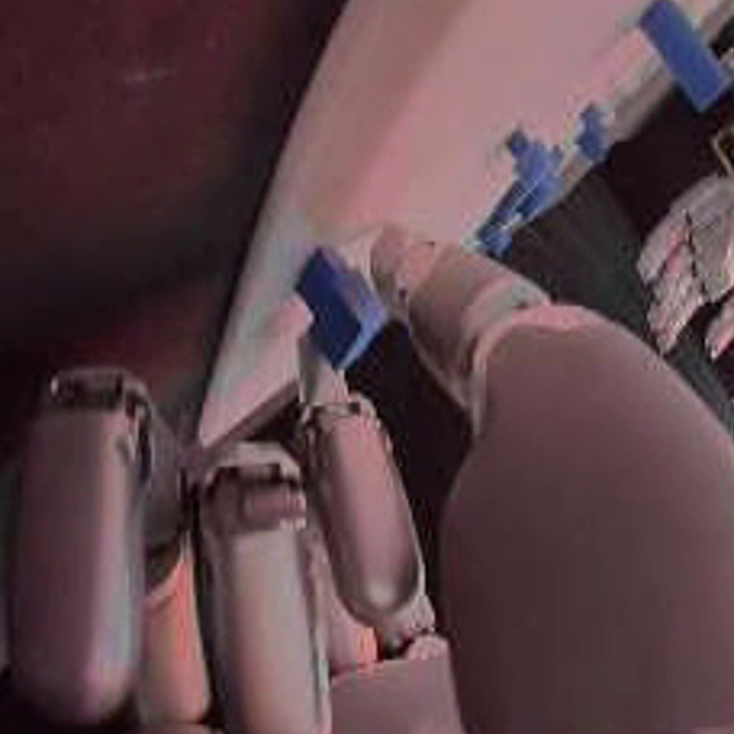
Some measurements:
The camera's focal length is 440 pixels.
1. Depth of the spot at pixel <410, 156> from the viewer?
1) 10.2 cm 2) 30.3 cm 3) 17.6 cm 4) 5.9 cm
1) 10.2 cm
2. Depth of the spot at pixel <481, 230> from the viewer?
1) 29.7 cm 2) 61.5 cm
1) 29.7 cm
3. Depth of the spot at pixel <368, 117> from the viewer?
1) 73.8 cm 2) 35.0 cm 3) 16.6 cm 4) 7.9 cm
4) 7.9 cm
